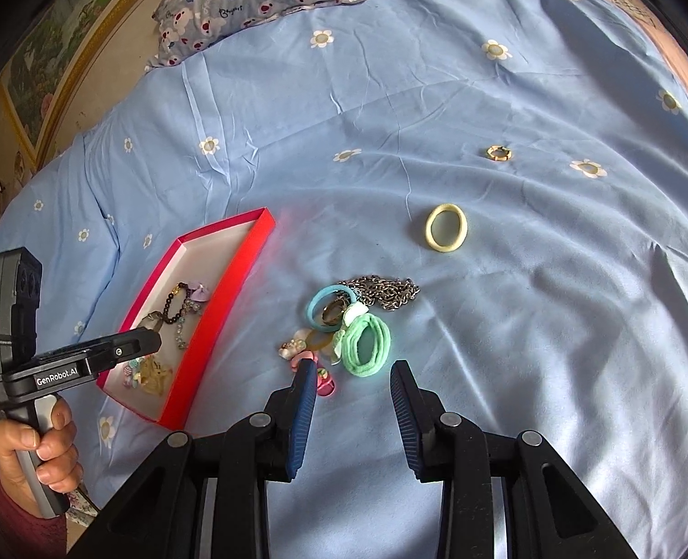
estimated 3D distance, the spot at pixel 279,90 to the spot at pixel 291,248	15.2 in
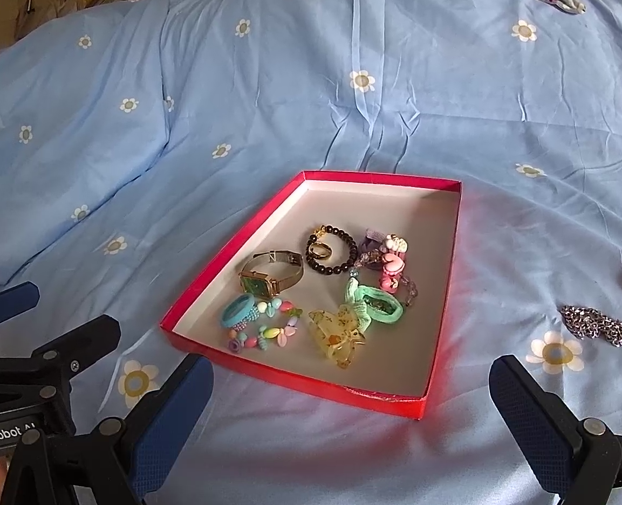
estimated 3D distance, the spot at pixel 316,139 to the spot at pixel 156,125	18.7 in
